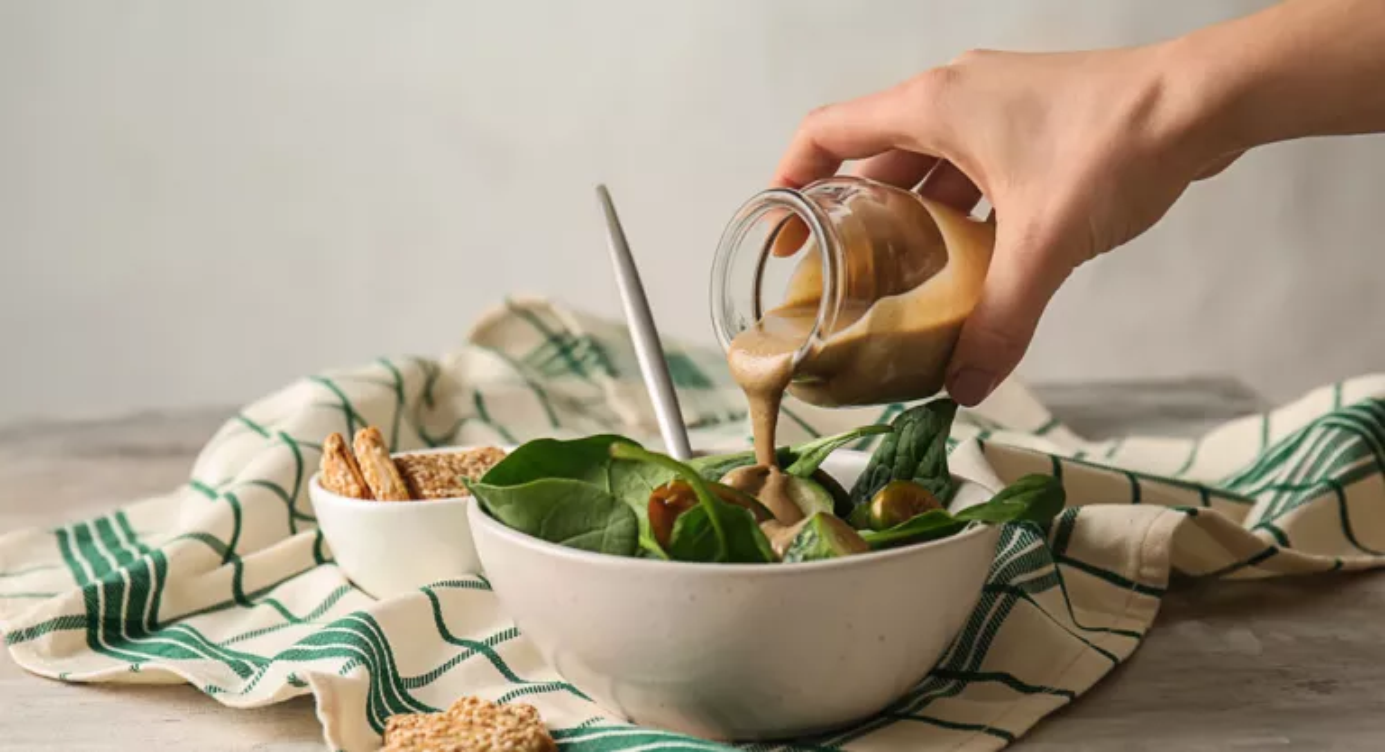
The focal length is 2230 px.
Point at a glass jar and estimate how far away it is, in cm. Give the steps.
Pixel: (853, 285)
Endpoints: (713, 267), (976, 300)
Apparent size = √((976 − 713)² + (300 − 267)²) = 265 px
Actual size ≈ 8.4 cm
Distance = focal length × actual size / apparent size = 2230 × 8.4 / 265 = 70.7 cm
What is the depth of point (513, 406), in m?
1.046
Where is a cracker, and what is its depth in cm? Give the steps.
Pixel: (446, 471)
Endpoints: (404, 480), (504, 457)
Apparent size = √((504 − 404)² + (480 − 457)²) = 103 px
Actual size ≈ 3.7 cm
Distance = focal length × actual size / apparent size = 2230 × 3.7 / 103 = 80.1 cm
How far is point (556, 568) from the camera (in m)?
0.614
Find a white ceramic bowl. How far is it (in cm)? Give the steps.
Pixel: (742, 624)
Endpoints: (518, 624), (962, 624)
Apparent size = 962 − 518 = 444 px
Actual size ≈ 12.2 cm
Distance = focal length × actual size / apparent size = 2230 × 12.2 / 444 = 61.3 cm
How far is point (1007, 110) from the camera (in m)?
0.720
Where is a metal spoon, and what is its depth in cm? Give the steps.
Pixel: (644, 334)
Endpoints: (601, 186), (680, 457)
Apparent size = √((680 − 601)² + (457 − 186)²) = 282 px
Actual size ≈ 9.6 cm
Distance = focal length × actual size / apparent size = 2230 × 9.6 / 282 = 75.9 cm
